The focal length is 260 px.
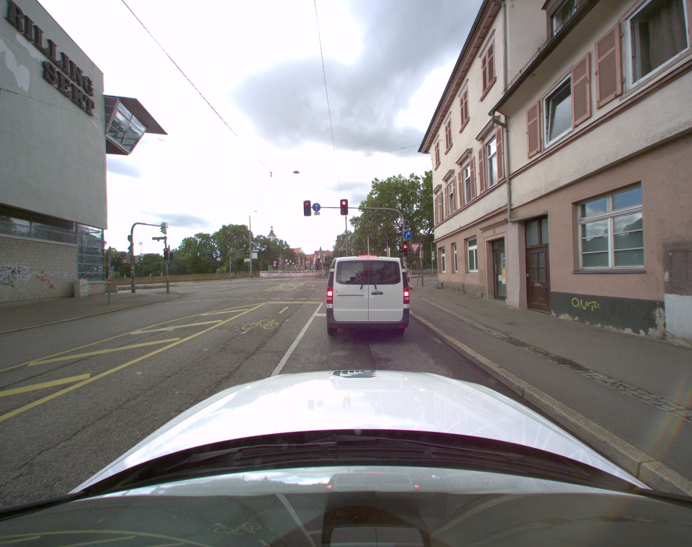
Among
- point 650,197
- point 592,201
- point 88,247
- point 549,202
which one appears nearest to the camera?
point 650,197

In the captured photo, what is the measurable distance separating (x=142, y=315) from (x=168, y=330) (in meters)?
4.22

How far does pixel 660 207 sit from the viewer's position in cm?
489

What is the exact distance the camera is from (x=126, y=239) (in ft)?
68.4

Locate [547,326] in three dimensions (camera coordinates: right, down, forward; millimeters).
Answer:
(4894, 1333, 6432)

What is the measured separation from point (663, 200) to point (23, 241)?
24.4 meters

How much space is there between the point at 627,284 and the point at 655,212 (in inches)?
58.3

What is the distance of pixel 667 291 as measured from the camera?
482cm

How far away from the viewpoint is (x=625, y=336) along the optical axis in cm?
527

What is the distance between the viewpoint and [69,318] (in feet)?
32.0

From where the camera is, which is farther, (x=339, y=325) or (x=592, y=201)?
(x=592, y=201)

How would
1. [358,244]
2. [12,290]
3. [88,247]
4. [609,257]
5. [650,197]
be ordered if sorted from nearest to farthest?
[650,197], [609,257], [12,290], [88,247], [358,244]

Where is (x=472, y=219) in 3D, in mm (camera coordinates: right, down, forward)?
(5999, -2556, 12794)

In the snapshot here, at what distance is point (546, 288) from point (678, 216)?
151 inches

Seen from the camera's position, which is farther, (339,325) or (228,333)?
(228,333)

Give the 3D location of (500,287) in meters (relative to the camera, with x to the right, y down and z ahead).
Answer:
(6.60, 0.66, 11.39)

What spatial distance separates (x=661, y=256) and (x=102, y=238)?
2837 centimetres

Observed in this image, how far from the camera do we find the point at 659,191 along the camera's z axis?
4916mm

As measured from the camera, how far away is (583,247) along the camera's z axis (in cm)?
677

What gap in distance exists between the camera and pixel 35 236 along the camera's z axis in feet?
46.8

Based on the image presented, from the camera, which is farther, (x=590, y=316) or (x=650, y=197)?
(x=590, y=316)

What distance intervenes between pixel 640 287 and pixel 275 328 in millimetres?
8187

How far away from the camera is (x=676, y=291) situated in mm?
4686
